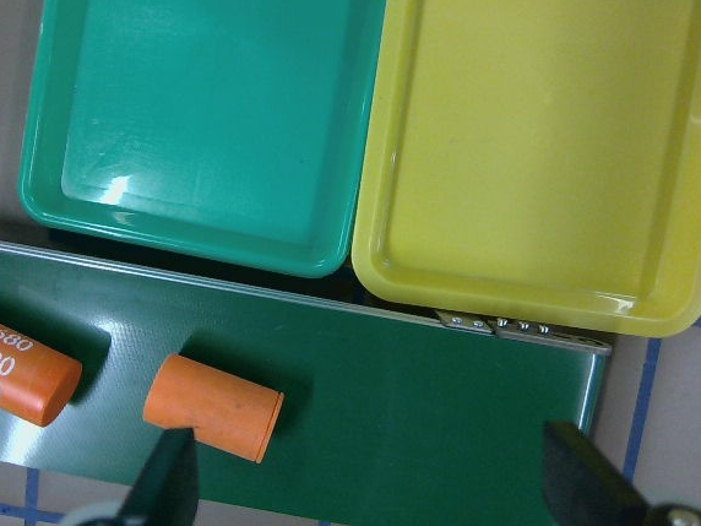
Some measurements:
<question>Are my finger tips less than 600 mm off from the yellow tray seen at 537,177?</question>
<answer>yes</answer>
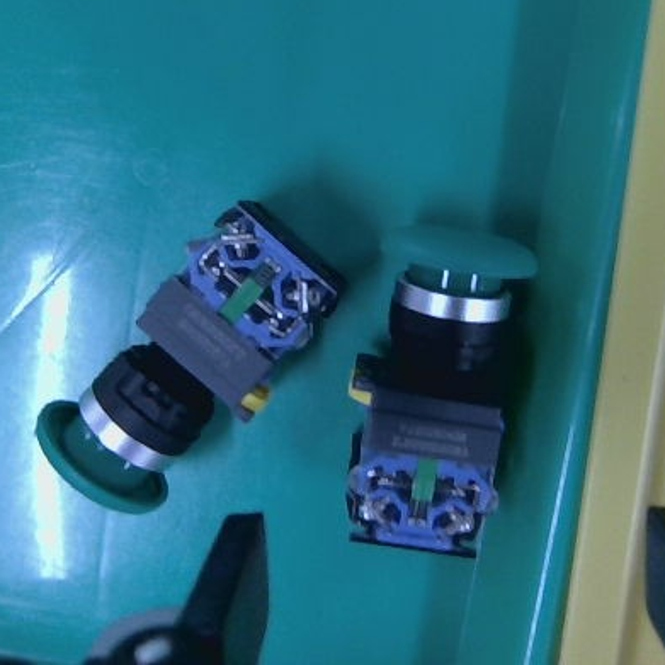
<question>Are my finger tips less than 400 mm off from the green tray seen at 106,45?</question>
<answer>yes</answer>
